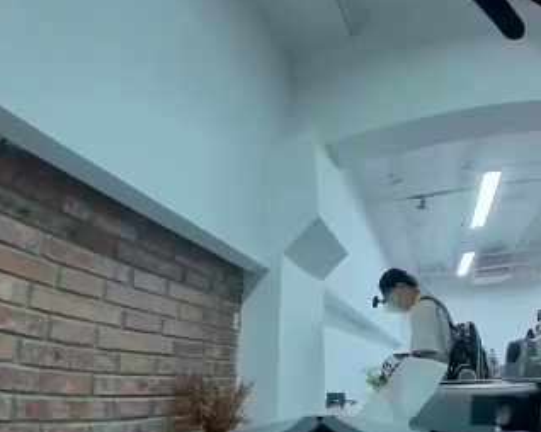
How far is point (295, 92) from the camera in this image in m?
1.78

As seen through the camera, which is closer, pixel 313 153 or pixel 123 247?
pixel 123 247

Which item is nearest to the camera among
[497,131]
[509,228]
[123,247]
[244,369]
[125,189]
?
[125,189]

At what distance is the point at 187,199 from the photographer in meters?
0.77

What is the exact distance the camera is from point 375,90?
1.39m

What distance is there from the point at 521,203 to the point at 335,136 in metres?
3.31

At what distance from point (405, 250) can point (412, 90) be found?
336.7cm

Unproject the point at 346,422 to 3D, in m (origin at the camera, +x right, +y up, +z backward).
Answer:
(0.028, -0.080, -0.076)

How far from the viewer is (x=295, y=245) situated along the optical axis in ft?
3.48

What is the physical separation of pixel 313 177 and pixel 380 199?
90.12 inches

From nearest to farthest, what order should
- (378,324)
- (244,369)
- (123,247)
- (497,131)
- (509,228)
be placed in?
(123,247), (244,369), (497,131), (378,324), (509,228)

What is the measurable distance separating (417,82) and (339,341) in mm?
1936

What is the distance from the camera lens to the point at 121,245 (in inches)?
27.18

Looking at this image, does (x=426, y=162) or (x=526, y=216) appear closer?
(x=426, y=162)

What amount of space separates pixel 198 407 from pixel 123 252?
46.8 centimetres

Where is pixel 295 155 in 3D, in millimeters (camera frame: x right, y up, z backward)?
(115, 296, -1287)

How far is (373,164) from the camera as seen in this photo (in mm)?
2697

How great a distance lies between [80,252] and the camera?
58.7 centimetres

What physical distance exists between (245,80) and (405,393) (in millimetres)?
1389

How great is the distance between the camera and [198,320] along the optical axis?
822mm

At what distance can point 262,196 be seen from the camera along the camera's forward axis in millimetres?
1143

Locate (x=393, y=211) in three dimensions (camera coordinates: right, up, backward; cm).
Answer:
(162.2, 11.7, -324.3)

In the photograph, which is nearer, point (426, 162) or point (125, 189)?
point (125, 189)
